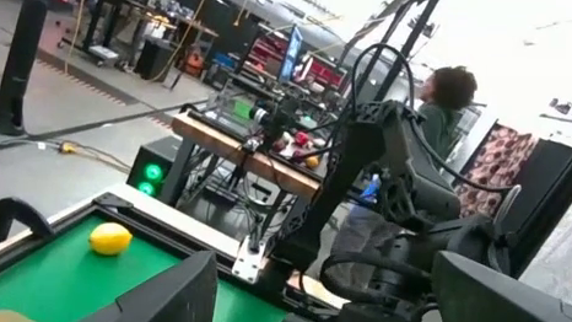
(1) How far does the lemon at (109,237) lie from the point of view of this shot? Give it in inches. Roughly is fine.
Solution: Its depth is about 26 inches.
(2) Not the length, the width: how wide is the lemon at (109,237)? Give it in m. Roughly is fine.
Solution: My estimate is 0.06 meters.
